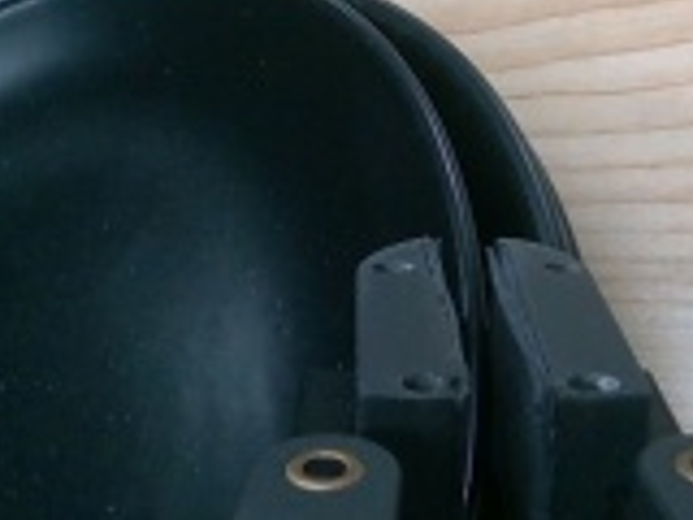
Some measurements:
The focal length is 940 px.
true distance the spot at pixel (75, 452) to the spot at pixel (435, 162) (cm) ... 9.8
the spot at pixel (586, 136) depth from viewpoint (cm) ... 17.3
the spot at pixel (75, 452) distance from lens (cm) ... 17.2
the spot at pixel (586, 136) → the spot at pixel (495, 49) length (cm) ... 3.4
camera range to the spot at pixel (71, 340) (cm) ... 18.3
farther from camera (the spot at pixel (495, 49) vs the spot at pixel (673, 136)) ... spot at pixel (495, 49)
depth reading for the spot at pixel (435, 162) (cm) ... 10.9
